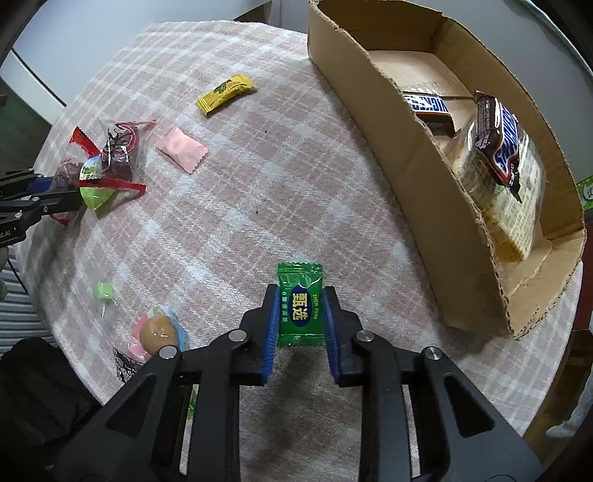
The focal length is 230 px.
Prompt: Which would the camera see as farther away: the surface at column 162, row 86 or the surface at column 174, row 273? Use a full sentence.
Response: Checking the surface at column 162, row 86 against the surface at column 174, row 273, the farther from the camera turns out to be the surface at column 162, row 86.

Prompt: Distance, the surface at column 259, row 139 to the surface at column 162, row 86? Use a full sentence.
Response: The Euclidean distance from the surface at column 259, row 139 to the surface at column 162, row 86 measures 5.6 inches.

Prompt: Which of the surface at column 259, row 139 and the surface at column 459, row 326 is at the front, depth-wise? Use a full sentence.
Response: Between the surface at column 259, row 139 and the surface at column 459, row 326, the one that comes first in depth is the surface at column 459, row 326.

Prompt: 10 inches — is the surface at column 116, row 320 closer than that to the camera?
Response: yes

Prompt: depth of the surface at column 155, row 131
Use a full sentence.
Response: From the viewpoint of this photo, the surface at column 155, row 131 is 6.0 inches away.

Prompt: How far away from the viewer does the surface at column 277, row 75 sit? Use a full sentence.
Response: The distance from the camera to the surface at column 277, row 75 is 6.3 inches.

